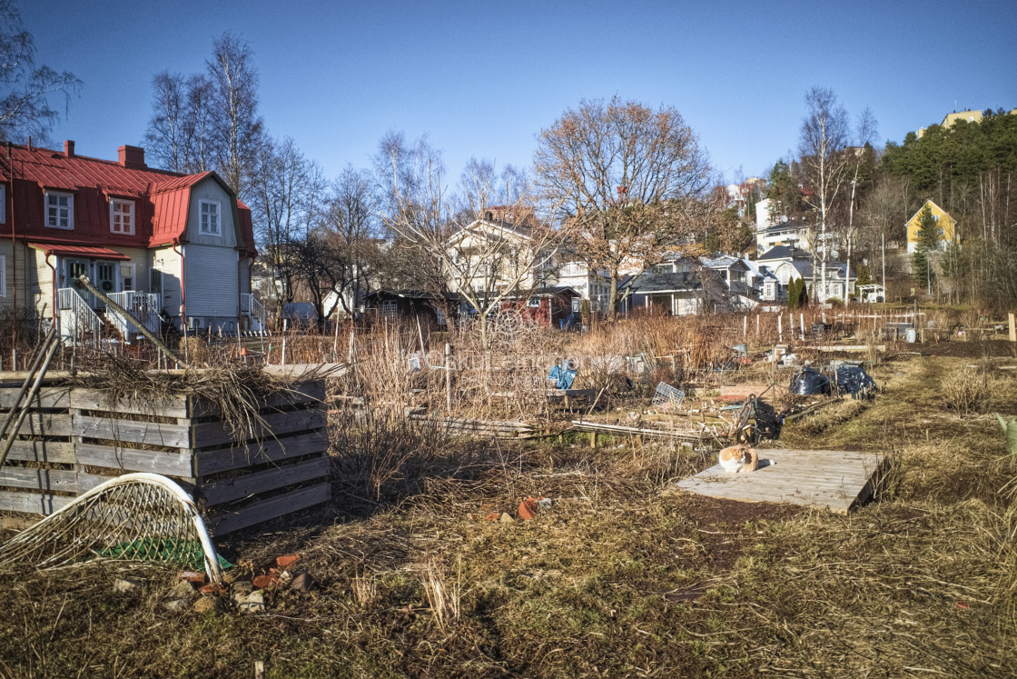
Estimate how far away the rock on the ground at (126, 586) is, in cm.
358.4
